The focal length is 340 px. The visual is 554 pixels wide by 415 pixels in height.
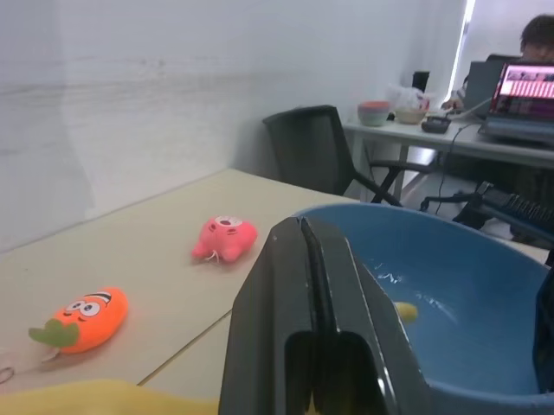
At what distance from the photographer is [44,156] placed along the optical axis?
0.555 meters

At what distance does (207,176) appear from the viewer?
2.918ft

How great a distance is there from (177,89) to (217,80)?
0.392 ft

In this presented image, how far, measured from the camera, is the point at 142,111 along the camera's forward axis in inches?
26.47

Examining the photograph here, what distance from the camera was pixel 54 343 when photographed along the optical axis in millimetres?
341

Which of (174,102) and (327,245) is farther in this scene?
(174,102)

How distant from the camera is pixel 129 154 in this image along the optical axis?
2.201 ft

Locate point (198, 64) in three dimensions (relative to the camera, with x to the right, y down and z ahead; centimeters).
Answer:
(-17.5, -32.5, 76.1)

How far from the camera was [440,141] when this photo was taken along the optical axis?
1.210 m

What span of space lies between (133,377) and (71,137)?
0.435 m

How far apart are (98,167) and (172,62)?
271 mm

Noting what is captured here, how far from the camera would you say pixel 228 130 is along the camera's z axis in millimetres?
881

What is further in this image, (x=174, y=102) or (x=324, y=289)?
(x=174, y=102)

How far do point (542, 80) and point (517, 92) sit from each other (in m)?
0.076

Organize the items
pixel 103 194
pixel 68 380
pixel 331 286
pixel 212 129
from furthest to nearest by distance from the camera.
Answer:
pixel 212 129, pixel 103 194, pixel 68 380, pixel 331 286

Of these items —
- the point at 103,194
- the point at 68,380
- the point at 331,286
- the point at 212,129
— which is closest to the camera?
the point at 331,286

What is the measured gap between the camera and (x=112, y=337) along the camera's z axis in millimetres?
375

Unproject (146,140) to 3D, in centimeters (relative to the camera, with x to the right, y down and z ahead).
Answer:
(-26.6, -14.0, 69.6)

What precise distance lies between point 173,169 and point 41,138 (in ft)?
0.896

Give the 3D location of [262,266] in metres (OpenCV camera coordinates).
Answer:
(-0.003, 0.013, 0.074)

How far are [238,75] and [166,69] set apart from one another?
0.207 metres

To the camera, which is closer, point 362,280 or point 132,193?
point 362,280

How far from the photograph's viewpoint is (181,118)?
0.756 metres
